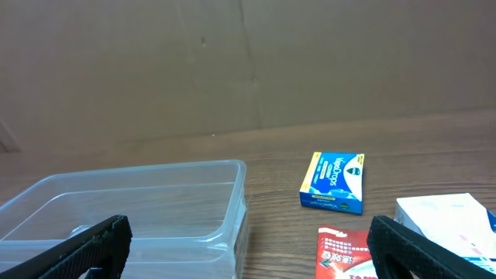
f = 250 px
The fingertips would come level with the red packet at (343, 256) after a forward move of 4.2 in.
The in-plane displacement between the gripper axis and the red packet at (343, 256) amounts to 3.8 in to the right and 5.5 in down.
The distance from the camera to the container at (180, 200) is 14.2 in.
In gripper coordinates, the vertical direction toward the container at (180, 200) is down.
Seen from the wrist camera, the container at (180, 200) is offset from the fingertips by 3.8 in to the left.
